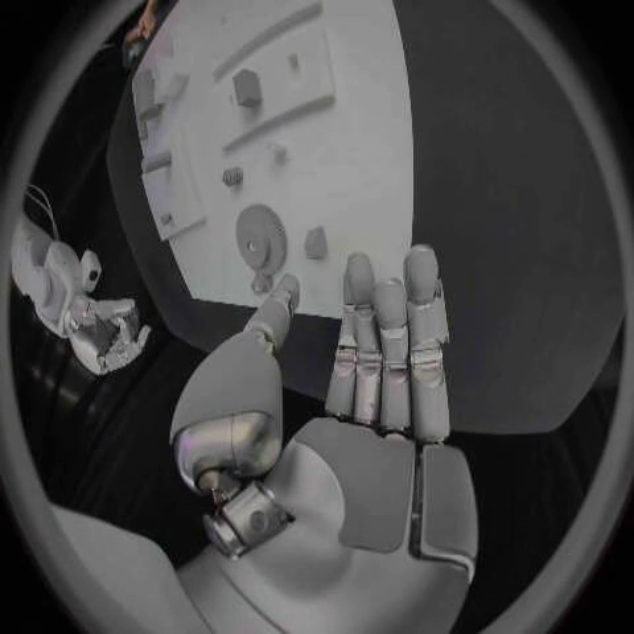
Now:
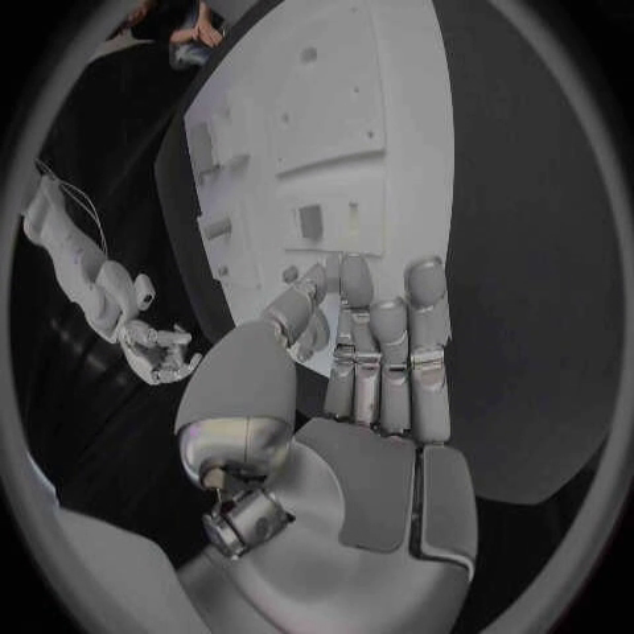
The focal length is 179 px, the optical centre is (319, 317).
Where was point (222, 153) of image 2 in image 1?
[163, 86]
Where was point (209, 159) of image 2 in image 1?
[150, 98]
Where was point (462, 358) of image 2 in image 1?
[451, 223]
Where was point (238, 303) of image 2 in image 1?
[187, 257]
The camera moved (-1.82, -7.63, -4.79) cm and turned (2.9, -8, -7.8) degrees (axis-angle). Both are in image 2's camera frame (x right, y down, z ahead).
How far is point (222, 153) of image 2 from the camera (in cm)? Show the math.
Same point in image 1: (163, 86)
Lens distortion: too large to triangulate
Depth ≈ 17.1 cm
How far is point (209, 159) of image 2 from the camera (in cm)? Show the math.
Same point in image 1: (150, 98)
Lens distortion: too large to triangulate
Depth ≈ 18.6 cm
